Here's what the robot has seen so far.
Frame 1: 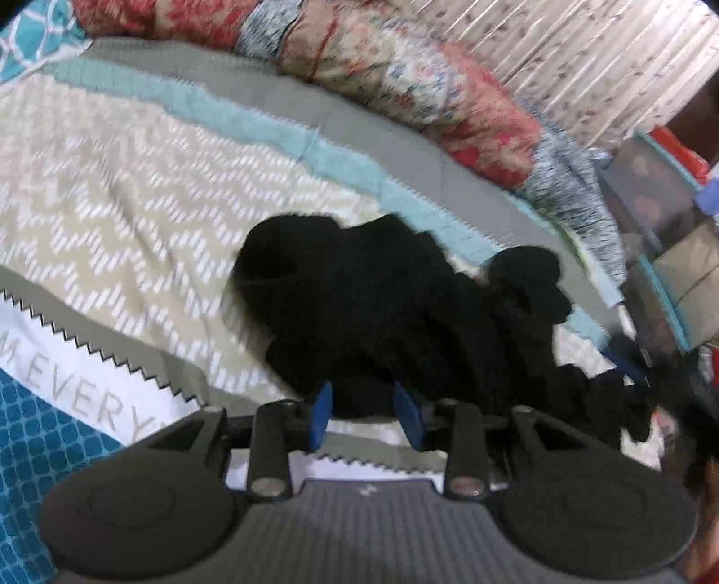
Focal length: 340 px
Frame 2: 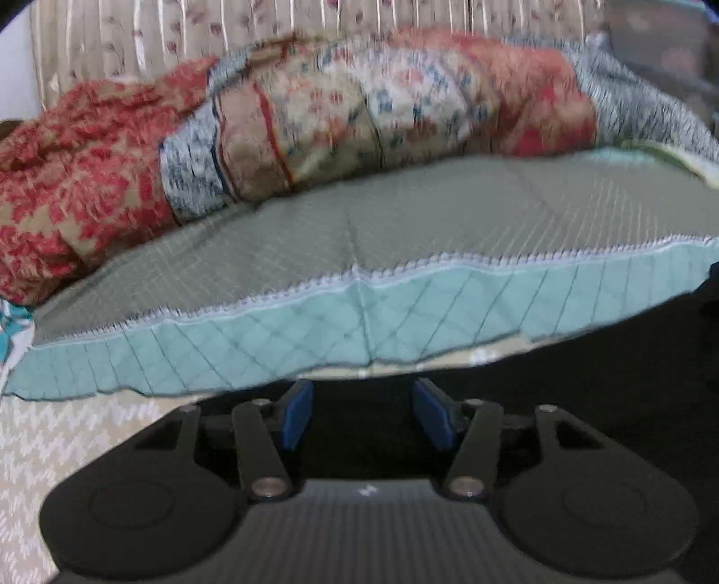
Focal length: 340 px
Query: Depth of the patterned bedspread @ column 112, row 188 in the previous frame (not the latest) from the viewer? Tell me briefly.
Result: Approximately 19.0 cm.
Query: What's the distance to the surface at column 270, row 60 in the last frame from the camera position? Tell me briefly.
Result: Depth: 47.9 cm.
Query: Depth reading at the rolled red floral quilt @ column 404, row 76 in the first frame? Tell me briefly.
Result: 47.5 cm from the camera.
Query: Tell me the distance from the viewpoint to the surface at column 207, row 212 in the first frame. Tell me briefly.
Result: 23.1 cm from the camera.
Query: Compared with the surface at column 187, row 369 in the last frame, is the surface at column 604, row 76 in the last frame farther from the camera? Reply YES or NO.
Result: YES
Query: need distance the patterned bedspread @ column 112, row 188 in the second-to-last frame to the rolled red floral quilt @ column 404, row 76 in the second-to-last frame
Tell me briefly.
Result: Roughly 49.4 cm in a straight line.
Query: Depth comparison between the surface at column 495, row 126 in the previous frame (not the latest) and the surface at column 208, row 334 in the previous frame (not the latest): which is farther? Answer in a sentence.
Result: The surface at column 495, row 126 in the previous frame (not the latest) is the farther one.
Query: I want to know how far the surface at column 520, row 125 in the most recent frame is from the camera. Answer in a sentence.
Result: Its depth is about 37.8 cm.
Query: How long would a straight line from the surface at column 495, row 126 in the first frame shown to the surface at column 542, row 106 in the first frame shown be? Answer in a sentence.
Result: That's roughly 80.7 cm.
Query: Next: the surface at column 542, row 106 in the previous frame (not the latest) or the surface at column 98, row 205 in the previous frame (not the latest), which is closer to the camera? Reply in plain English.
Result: The surface at column 98, row 205 in the previous frame (not the latest), by the look of it.
